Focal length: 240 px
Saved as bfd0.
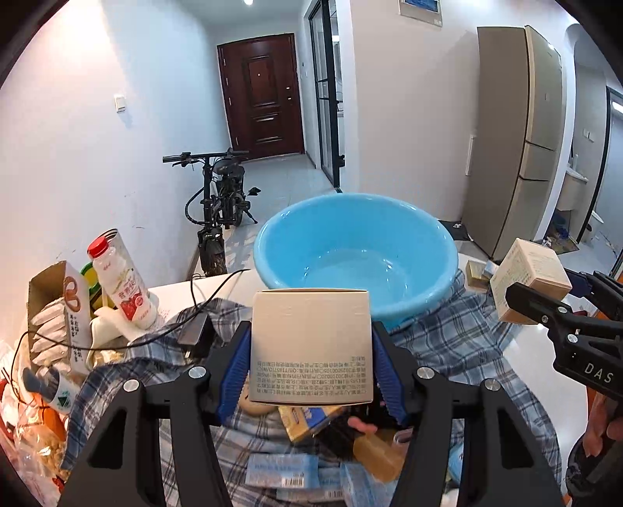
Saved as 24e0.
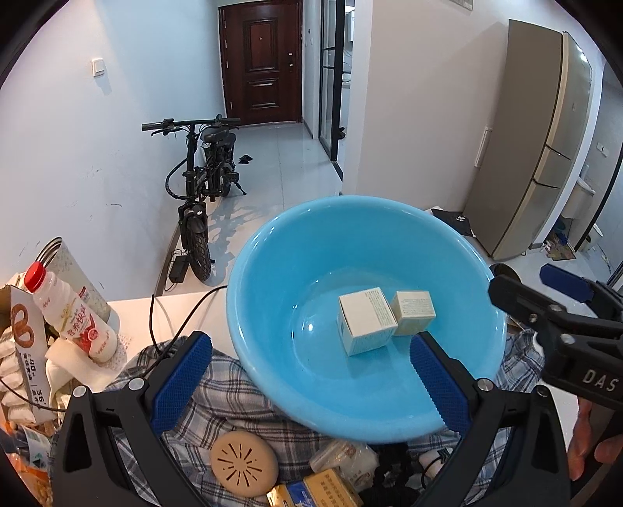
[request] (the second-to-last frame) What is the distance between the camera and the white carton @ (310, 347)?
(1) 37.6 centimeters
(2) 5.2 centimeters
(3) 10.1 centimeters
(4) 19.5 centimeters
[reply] (3)
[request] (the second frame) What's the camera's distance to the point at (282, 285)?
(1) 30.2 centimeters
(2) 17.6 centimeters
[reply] (1)
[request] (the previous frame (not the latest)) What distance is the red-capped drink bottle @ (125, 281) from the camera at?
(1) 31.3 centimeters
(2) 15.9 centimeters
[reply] (1)
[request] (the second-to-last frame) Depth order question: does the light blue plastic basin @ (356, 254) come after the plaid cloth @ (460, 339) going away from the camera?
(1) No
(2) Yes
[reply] (2)
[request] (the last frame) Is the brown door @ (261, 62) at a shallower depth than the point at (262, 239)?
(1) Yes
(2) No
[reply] (2)
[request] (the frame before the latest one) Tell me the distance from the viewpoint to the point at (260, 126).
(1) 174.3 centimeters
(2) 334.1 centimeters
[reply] (2)
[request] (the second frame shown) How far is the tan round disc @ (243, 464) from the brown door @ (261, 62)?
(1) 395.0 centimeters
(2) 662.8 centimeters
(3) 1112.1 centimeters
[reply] (1)
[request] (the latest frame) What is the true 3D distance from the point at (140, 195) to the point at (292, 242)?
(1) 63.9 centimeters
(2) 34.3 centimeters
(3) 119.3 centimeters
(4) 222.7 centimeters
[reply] (3)
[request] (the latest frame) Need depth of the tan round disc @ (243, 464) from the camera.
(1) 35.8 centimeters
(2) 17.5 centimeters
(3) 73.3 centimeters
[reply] (2)
